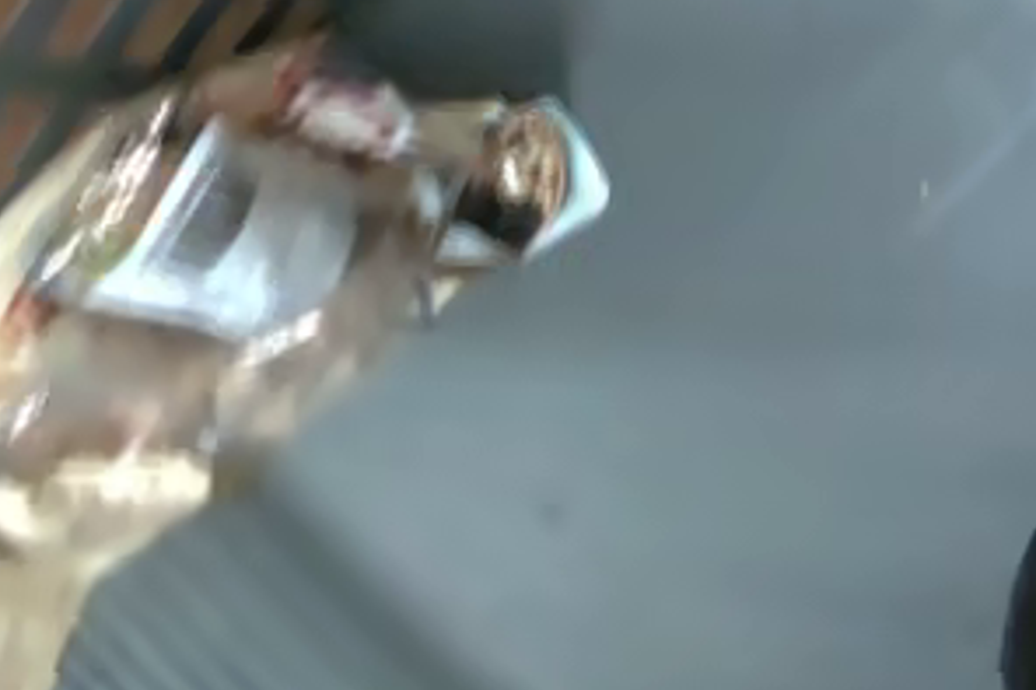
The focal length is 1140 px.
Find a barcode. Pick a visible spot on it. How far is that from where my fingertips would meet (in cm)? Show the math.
Where the fingertips would meet: pixel (375, 589), depth ~ 9.5 cm
Barcode: pixel (218, 215), depth ~ 20.9 cm
Ahead = object depth - fingertip depth = 20.9 - 9.5 = 11.4 cm
Right of the fingertips ~ -3.0 cm
Down from the fingertips ~ -2.8 cm
Distance = sqrt(ahead**2 + right**2 + down**2) = sqrt(11.4**2 + (-3.0)**2 + (-2.8)**2) = 12.1 cm
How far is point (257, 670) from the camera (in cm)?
32.0
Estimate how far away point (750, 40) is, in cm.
25.7
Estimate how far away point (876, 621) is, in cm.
26.0
